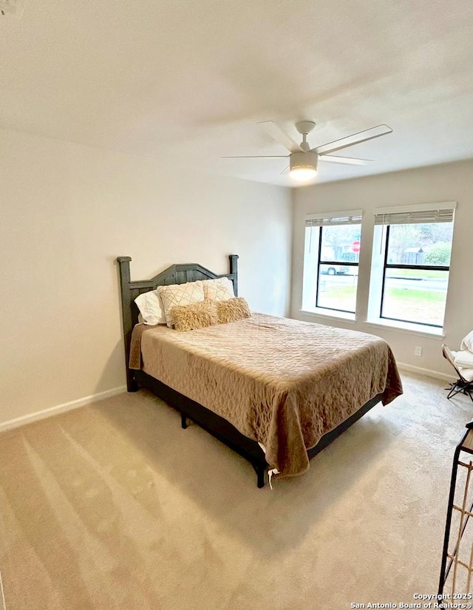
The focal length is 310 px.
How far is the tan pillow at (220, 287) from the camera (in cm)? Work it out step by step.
Opposite edges: (203, 292), (233, 287)
True size ≈ 35.6 cm
Apparent size = √((233 - 203)² + (292 - 287)²) = 30 px
Depth = focal length × true size / apparent size = 310 × 35.6 / 30 = 367.9 cm
